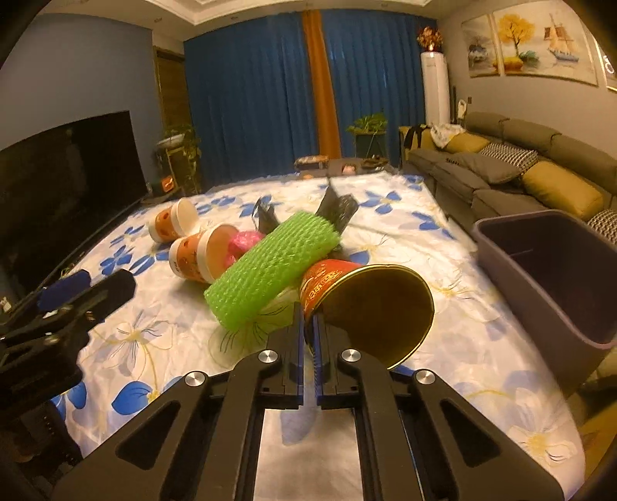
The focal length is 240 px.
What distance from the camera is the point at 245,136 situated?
113.75 inches

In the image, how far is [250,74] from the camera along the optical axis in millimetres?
2430

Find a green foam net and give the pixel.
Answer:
[269,266]

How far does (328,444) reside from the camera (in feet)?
0.370

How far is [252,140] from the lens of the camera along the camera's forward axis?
9.579ft

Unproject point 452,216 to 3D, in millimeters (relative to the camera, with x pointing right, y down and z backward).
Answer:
(1088, -269, -1533)

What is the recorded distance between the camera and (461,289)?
207mm

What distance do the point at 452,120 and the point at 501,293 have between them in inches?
130.57

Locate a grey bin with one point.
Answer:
[552,305]

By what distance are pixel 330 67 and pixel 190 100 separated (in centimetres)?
196.8

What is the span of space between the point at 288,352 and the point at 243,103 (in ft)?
11.029

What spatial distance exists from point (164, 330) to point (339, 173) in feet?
4.497

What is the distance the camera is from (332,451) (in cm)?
10.8

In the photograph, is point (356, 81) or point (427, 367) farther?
point (356, 81)

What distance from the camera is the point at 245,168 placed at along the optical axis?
3121 mm

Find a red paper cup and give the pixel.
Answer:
(328, 276)

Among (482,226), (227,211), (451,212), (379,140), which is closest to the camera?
(482,226)

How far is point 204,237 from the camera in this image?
0.749 ft

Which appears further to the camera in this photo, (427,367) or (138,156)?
(138,156)

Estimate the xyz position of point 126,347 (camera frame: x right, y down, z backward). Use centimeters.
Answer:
(-19.2, 10.2, -18.4)

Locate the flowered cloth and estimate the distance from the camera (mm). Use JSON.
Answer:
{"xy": [386, 231], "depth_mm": 319}
